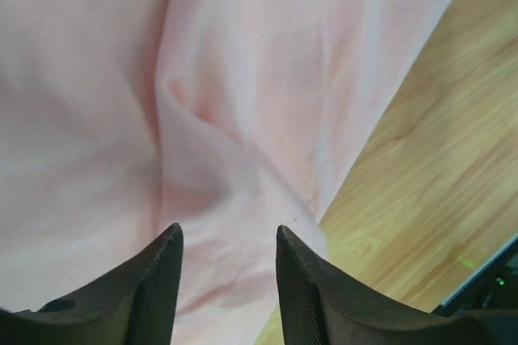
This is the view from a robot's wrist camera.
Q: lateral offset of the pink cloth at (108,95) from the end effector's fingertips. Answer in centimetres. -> 4.6 left
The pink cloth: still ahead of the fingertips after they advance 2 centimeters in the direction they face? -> Yes
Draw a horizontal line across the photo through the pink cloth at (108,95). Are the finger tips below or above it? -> Below
